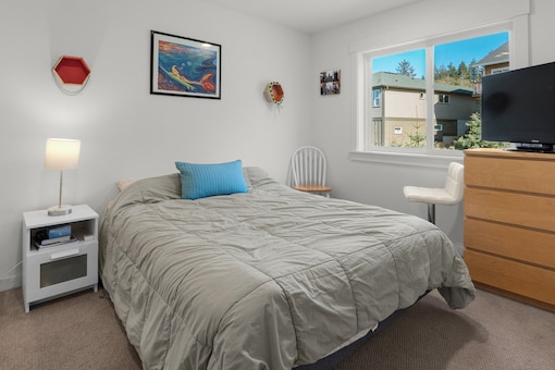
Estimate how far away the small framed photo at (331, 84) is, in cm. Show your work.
Endpoints: (330, 71), (330, 95)
Physical span ≈ 30.8 cm
Span in pixels = 95 - 71 = 24 px
Focal length ≈ 330 px
Depth = focal length * physical span / span in pixels = 330 * 30.8 / 24 = 423.5 cm
